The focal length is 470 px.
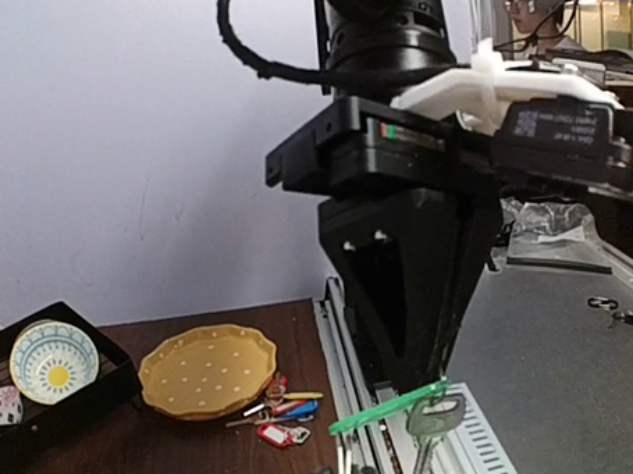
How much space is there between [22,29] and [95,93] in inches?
7.19

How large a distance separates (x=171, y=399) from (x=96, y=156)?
42.3 centimetres

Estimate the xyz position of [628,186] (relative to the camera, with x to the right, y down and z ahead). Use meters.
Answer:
(0.076, -0.013, 0.097)

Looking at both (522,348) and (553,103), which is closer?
(553,103)

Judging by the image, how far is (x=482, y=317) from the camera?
26.24 inches

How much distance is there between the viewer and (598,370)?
0.51 metres

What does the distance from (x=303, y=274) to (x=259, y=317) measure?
0.12 m

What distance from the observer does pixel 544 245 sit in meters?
0.84

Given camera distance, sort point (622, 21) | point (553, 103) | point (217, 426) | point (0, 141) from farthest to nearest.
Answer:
point (622, 21)
point (0, 141)
point (217, 426)
point (553, 103)

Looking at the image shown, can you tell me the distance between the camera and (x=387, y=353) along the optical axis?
181 millimetres

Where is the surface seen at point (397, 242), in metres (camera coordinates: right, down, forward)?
(0.031, 0.002, 0.179)

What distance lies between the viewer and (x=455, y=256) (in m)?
0.17

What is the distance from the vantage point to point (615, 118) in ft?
0.33

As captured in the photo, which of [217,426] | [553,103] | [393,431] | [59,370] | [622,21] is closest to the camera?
[553,103]

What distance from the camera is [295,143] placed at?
0.17m

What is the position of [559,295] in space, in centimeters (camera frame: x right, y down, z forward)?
(39.8, 9.5, 69.1)

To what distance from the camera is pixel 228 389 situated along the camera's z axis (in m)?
0.57

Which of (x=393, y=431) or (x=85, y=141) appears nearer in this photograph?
(x=393, y=431)

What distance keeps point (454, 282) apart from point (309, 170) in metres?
0.07

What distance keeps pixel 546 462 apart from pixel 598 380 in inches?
6.26

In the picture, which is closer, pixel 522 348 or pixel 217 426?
pixel 217 426

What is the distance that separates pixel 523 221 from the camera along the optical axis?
0.93 m

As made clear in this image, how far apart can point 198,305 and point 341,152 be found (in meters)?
0.73
